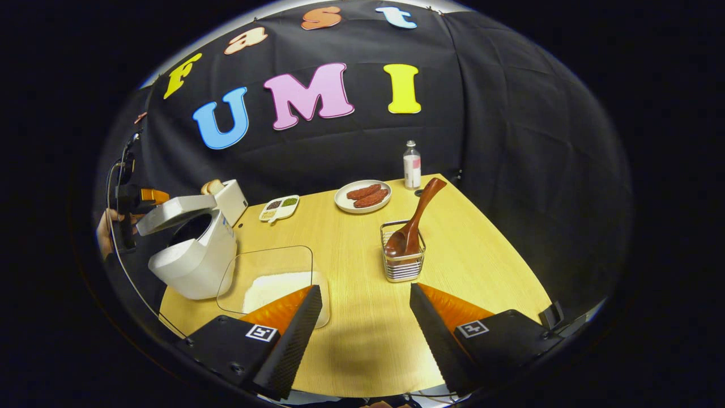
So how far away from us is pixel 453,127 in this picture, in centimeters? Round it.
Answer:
Estimated at 78 centimeters.
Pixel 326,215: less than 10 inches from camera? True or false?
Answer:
False
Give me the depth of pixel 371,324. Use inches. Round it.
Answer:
About 10 inches from the camera.
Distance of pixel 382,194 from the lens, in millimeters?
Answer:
Somewhere near 635 millimeters.
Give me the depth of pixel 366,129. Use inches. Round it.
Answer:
29 inches or so.
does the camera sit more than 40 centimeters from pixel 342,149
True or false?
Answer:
True
